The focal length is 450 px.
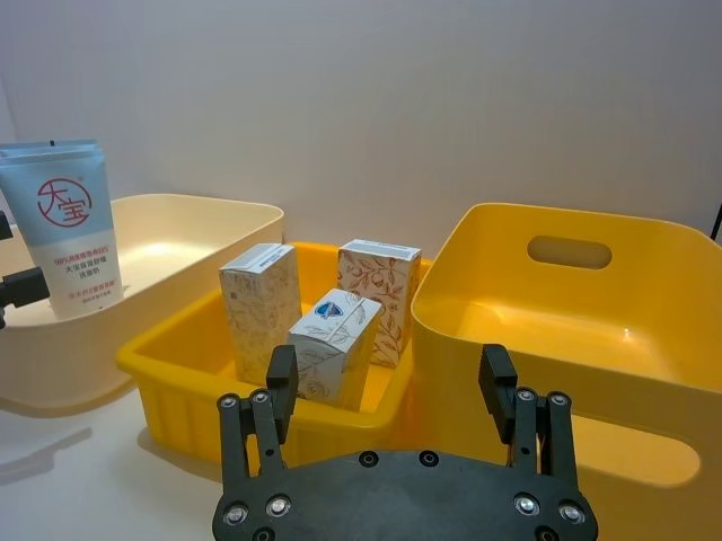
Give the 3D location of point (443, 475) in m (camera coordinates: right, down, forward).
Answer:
(0.021, 0.053, 0.113)

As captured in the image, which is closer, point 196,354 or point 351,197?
point 196,354

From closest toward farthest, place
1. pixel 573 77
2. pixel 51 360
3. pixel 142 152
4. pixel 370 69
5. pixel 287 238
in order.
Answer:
pixel 51 360, pixel 573 77, pixel 370 69, pixel 287 238, pixel 142 152

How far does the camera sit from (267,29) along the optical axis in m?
0.500

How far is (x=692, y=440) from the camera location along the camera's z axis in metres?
0.187

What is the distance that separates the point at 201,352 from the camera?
343 mm

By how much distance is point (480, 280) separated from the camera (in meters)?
0.486

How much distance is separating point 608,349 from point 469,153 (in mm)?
239

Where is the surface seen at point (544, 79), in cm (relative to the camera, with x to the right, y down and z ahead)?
(17.1, -18.0, 41.4)

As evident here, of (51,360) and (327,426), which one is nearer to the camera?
(327,426)

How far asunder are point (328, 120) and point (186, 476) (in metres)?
0.390

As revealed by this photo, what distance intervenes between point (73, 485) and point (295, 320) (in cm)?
18.4

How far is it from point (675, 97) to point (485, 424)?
34.8 cm

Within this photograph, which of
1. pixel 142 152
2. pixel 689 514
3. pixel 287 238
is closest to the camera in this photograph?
pixel 689 514

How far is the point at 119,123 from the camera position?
63.4 cm

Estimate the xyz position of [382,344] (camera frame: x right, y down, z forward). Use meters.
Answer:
(0.017, 0.063, 0.376)

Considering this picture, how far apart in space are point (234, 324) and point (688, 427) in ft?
0.924

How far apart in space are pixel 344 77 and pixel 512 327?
1.067 feet

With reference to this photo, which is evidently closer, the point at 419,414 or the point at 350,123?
the point at 419,414

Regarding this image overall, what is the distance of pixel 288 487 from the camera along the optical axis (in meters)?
0.111

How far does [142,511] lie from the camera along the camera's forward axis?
0.254 meters

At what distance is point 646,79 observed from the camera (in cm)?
38.5

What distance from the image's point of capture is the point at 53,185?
0.335 m
